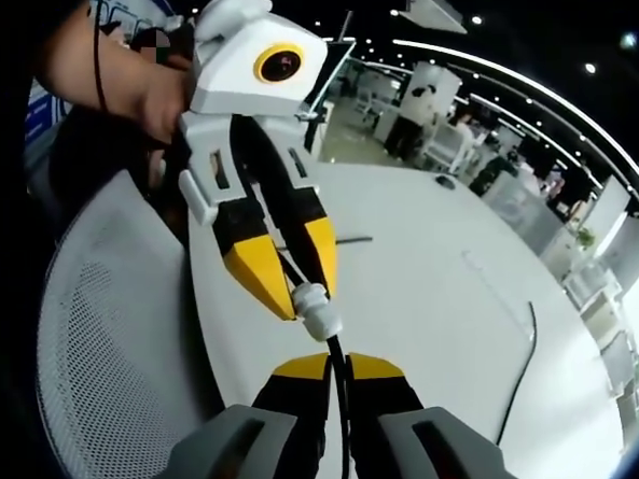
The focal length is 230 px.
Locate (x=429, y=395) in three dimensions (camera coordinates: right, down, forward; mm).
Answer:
(146, 211, 228)

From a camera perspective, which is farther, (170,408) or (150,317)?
(150,317)

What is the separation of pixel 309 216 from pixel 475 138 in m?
3.57

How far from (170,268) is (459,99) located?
601.3cm

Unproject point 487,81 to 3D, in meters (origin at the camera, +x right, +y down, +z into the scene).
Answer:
(3.554, -3.468, 2.971)

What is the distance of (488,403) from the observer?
0.21m

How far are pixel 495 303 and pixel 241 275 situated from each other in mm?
537

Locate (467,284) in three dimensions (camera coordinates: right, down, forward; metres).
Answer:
(0.321, 0.098, 0.416)

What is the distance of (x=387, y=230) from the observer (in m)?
0.49

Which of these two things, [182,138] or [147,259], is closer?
[182,138]

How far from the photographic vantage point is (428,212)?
617 mm

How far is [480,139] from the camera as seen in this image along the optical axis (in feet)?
8.21

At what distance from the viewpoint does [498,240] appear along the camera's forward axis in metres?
0.64

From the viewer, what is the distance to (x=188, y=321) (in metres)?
0.25

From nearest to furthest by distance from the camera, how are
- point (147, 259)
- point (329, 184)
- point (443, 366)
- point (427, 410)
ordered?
1. point (427, 410)
2. point (147, 259)
3. point (443, 366)
4. point (329, 184)

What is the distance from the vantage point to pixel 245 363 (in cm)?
22.5

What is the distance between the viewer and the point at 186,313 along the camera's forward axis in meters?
0.26

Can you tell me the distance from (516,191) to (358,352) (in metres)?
1.10

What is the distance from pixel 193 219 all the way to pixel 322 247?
343 millimetres

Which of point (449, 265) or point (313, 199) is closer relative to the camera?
point (313, 199)

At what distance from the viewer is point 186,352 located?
217 millimetres

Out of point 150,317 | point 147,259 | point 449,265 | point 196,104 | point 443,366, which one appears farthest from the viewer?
point 449,265

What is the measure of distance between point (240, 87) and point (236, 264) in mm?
94
